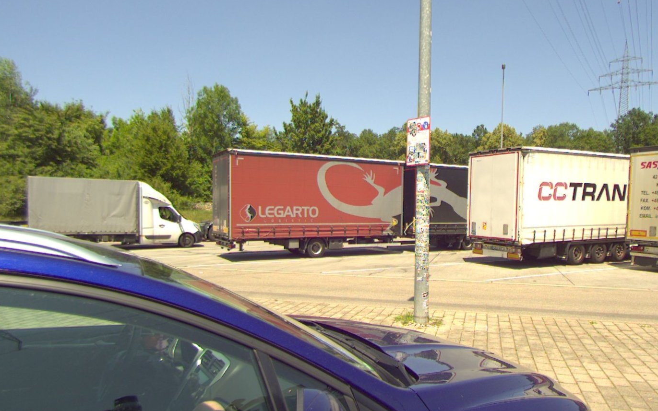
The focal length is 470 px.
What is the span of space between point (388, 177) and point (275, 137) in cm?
2751

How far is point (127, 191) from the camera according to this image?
74.5ft

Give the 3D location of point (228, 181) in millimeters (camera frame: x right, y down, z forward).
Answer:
(-3641, -848, 17653)

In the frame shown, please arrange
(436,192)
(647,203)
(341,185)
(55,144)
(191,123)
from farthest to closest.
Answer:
1. (191,123)
2. (55,144)
3. (436,192)
4. (341,185)
5. (647,203)

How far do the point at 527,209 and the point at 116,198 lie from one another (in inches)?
704

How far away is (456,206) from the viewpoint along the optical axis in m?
22.5

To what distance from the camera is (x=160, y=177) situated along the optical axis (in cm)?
3814

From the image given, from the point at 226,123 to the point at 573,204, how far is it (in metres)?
31.8

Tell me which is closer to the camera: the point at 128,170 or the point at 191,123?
the point at 128,170

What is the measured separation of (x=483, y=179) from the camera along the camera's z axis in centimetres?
1680

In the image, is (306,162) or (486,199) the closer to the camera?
(486,199)

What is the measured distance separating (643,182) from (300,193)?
1224 cm

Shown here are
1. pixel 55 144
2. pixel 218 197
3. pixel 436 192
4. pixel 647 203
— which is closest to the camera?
pixel 647 203

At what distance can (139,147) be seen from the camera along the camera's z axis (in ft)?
124

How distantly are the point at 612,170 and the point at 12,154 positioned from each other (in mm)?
40861

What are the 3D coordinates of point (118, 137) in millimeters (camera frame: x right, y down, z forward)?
(-19335, -5961, 45338)

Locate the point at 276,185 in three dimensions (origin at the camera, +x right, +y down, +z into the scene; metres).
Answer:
(-1.98, -0.73, 18.41)

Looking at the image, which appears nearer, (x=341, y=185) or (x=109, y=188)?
(x=341, y=185)

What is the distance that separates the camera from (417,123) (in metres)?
6.44

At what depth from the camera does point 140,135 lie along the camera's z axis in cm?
3854

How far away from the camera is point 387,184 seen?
20690 mm

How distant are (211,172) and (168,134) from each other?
71.5 feet

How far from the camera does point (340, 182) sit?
19.7 metres
